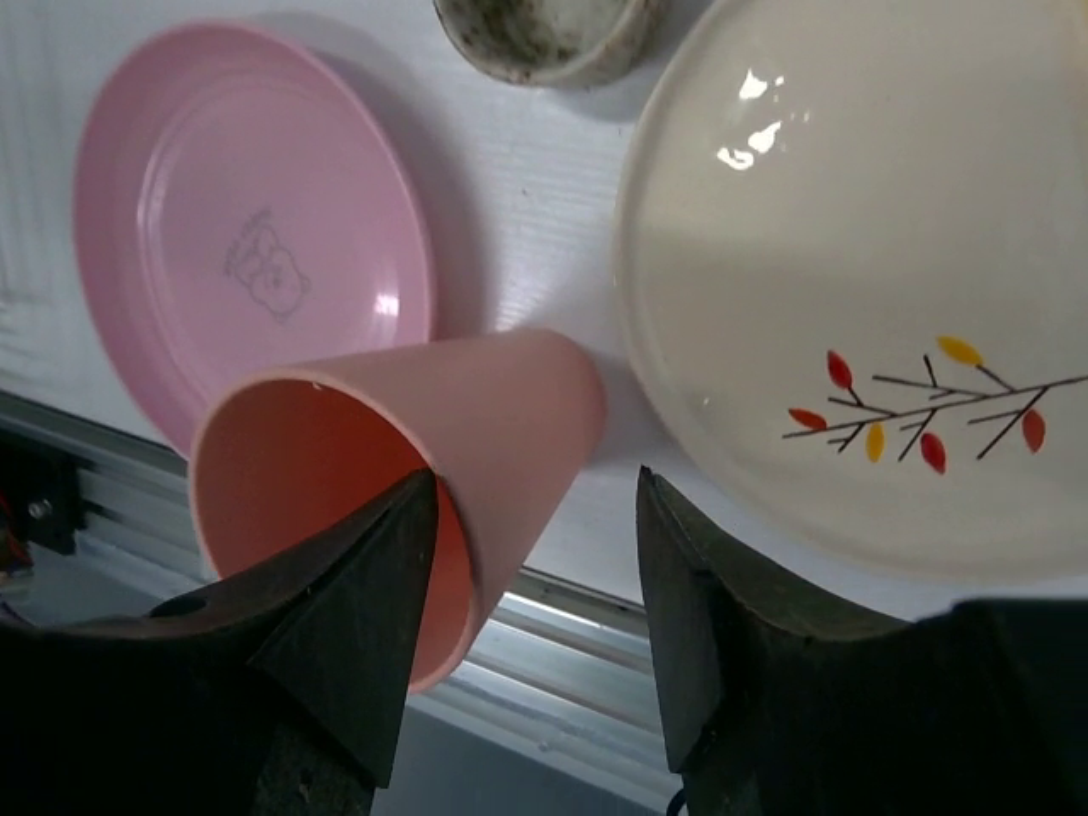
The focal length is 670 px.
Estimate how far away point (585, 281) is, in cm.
25.2
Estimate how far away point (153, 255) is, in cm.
32.8
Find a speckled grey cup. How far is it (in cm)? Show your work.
Pixel: (565, 43)
Edge pixels: (453, 43), (646, 43)
Apparent size = 646 - 453 = 193 px
True size ≈ 6.0 cm
Depth = focal length * true size / apparent size = 670 * 6.0 / 193 = 20.8 cm
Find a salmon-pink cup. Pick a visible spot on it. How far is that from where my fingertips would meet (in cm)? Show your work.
Where the fingertips would meet: pixel (533, 487), depth ≈ 14.9 cm
Salmon-pink cup: pixel (500, 412), depth ≈ 17.7 cm
Ahead = object depth - fingertip depth = 17.7 - 14.9 = 2.8 cm
Right of the fingertips ≈ -1.0 cm
Down from the fingertips ≈ -1.6 cm
Total distance = sqrt(ahead^2 + right^2 + down^2) = sqrt(2.8^2 + (-1.0)^2 + (-1.6)^2) = 3.4 cm
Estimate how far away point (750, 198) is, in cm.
21.6
